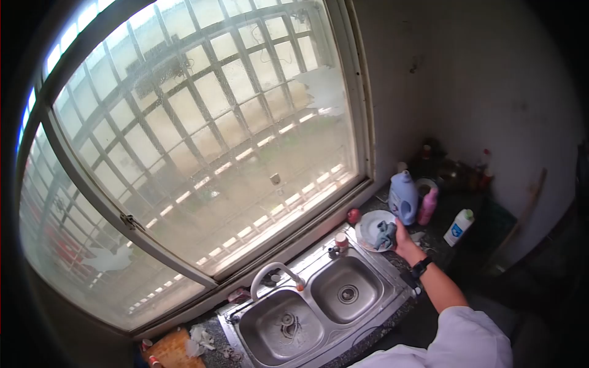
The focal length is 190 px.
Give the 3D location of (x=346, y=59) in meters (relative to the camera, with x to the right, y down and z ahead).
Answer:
(0.159, -0.482, 0.573)

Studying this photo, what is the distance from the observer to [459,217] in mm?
591

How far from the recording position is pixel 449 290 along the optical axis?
31.2 cm

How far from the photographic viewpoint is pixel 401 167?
3.285ft

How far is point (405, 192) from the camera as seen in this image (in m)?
0.75

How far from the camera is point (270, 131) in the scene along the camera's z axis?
29.10 inches

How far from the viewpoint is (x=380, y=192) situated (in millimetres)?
1010

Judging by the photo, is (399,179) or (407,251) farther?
(399,179)

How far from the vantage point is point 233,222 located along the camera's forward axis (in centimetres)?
88.2

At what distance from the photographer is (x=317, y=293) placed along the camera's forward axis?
0.89 m

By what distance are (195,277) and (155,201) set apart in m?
0.38

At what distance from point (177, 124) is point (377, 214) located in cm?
95.9

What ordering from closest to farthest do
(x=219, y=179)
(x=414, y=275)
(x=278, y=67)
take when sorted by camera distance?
(x=414, y=275) < (x=278, y=67) < (x=219, y=179)

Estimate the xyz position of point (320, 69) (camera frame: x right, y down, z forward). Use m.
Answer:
(0.065, -0.456, 0.620)

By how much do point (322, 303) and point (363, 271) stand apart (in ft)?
0.90

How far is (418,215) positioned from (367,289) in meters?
0.46

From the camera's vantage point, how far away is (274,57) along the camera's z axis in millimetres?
580

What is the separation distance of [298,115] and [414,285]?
75.5cm

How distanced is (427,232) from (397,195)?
266mm

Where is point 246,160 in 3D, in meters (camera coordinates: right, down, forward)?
(-0.238, -0.117, 0.754)

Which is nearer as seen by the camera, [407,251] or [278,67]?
[407,251]

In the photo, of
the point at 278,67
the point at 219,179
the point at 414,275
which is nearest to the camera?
the point at 414,275

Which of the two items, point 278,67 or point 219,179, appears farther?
point 219,179
